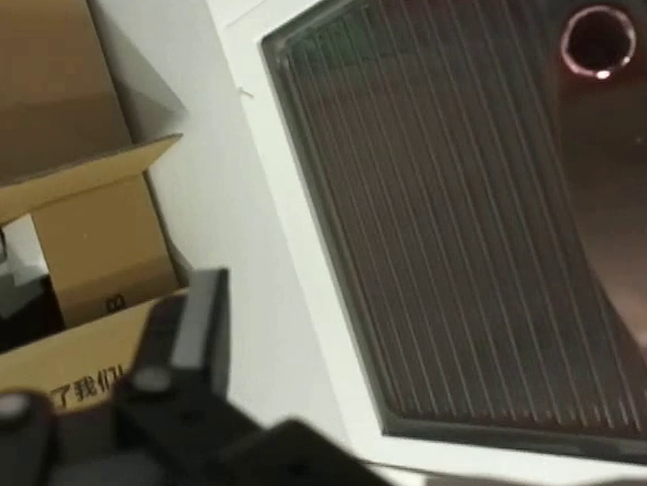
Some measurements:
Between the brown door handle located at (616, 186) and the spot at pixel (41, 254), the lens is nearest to the brown door handle located at (616, 186).
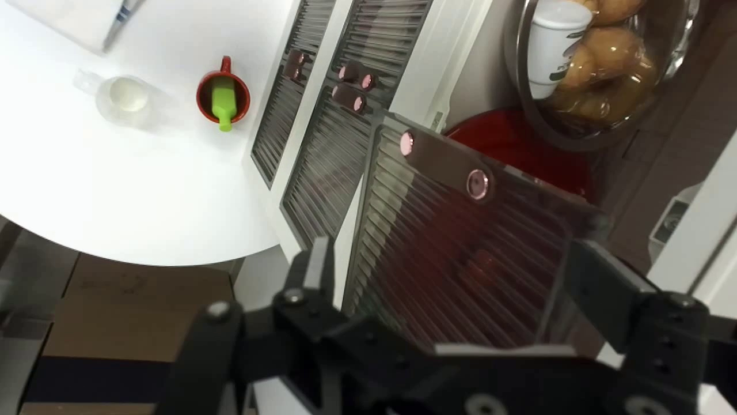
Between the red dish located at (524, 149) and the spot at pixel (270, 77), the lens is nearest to the red dish located at (524, 149).
